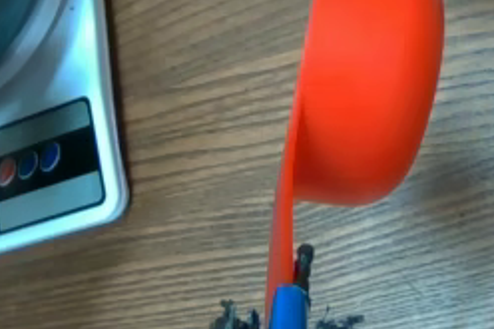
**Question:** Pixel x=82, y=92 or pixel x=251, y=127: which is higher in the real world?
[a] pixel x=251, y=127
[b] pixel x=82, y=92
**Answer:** b

